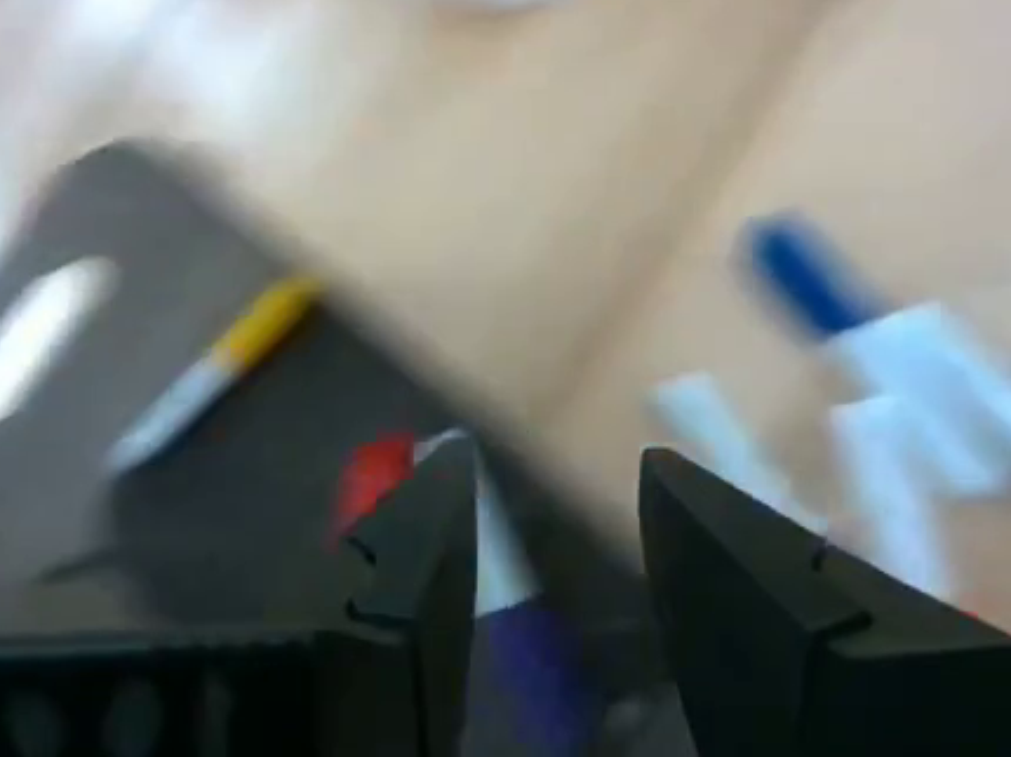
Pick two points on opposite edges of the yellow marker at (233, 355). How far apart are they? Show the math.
Actual size ≈ 9.4 cm
Opposite edges: (118, 472), (309, 280)
Size in pixels = sqrt((309 - 118)^2 + (472 - 280)^2) = 271 px
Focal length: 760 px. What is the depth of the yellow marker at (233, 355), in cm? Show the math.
Distance = focal length * actual size / size in pixels = 760 * 9.4 / 271 = 26.4 cm
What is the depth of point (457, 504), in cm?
8.6
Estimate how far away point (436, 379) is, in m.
0.24
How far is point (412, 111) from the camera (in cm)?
25.5
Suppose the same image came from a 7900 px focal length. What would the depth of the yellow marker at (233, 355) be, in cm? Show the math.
Distance = focal length * actual size / size in pixels = 7900 * 9.4 / 271 = 274.0 cm
